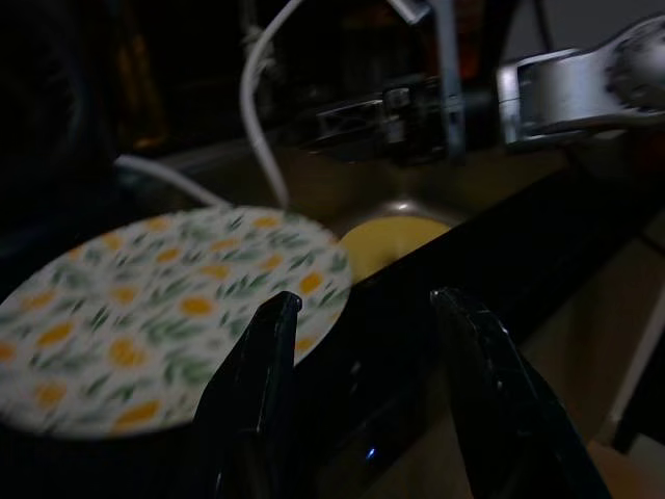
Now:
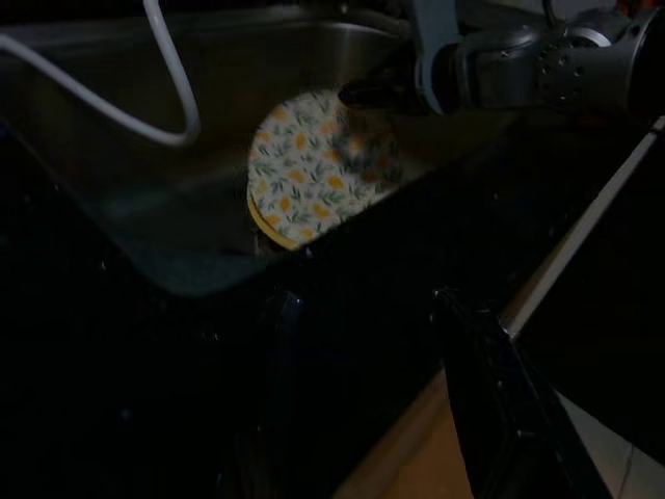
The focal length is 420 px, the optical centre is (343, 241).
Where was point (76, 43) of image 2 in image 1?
[201, 163]
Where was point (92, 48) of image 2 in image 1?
[212, 165]
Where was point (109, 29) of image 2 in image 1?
[222, 150]
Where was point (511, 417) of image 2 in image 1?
on the gripper
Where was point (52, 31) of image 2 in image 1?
[186, 158]
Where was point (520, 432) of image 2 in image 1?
on the gripper
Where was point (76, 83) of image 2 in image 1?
[202, 191]
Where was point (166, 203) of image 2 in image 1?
hidden
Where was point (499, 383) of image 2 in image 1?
on the gripper
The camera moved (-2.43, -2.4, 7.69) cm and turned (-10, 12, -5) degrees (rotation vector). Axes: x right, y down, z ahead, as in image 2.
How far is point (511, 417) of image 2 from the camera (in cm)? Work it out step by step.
Same point in image 1: it moves with the camera, so can't triangulate
Depth: about 6.6 cm
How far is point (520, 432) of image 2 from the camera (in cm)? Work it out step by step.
Same point in image 1: it moves with the camera, so can't triangulate
Depth: about 6.4 cm
